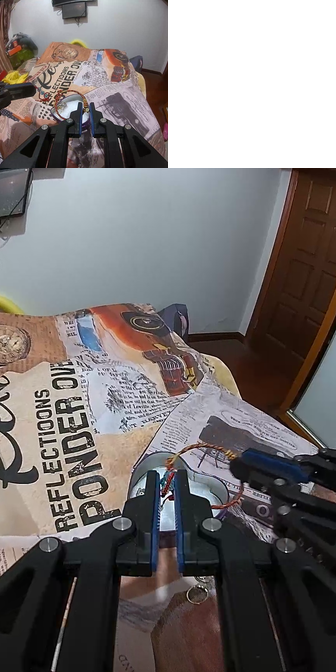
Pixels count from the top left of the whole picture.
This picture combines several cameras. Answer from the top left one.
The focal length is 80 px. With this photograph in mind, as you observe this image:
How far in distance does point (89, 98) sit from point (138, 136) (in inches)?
7.99

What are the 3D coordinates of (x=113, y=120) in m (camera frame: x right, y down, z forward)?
(0.075, 0.092, 0.176)

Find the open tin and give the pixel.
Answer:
(72, 109)

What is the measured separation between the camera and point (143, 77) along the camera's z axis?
0.404 m

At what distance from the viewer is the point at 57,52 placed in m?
0.572

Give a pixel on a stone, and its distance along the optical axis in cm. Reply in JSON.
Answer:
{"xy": [61, 105], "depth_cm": 20.2}

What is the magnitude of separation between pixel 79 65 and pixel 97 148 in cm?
35.0

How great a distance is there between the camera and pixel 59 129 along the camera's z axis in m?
0.063

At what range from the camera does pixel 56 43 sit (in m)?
0.631

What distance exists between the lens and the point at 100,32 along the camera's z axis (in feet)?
3.615

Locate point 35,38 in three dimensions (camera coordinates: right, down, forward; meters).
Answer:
(-1.019, -0.962, 1.236)

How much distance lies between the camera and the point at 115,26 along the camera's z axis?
97.7 centimetres

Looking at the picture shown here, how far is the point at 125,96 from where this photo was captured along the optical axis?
237 mm

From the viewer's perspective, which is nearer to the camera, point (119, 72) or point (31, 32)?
point (119, 72)

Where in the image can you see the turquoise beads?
(42, 92)

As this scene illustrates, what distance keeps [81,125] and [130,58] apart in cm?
161.8

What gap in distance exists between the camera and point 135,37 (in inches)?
39.81

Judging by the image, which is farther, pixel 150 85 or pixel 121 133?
pixel 150 85

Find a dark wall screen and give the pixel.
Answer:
(74, 10)

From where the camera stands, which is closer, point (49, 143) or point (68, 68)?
point (49, 143)

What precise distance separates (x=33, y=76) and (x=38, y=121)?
0.255 meters
